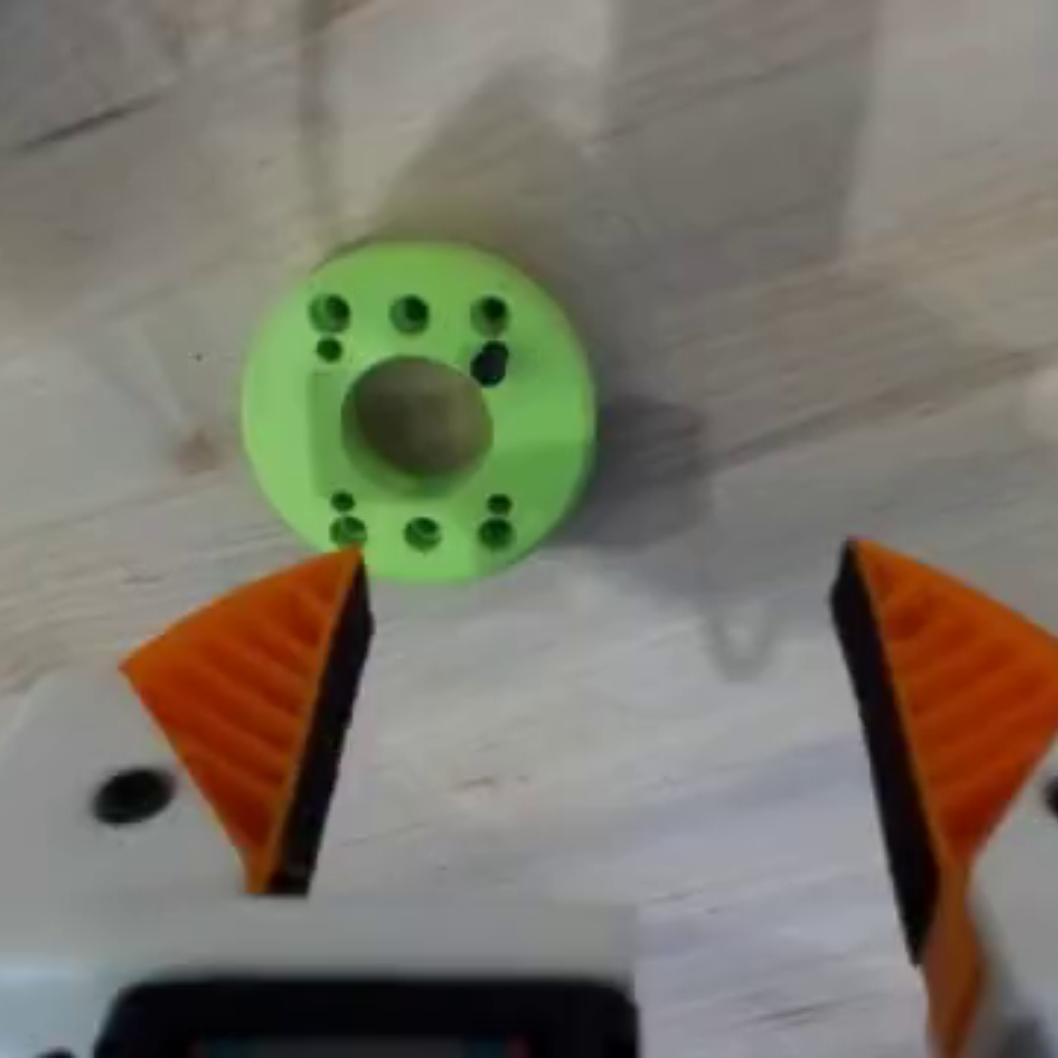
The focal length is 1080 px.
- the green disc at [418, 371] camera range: 0.28 m
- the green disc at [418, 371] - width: 0.09 m
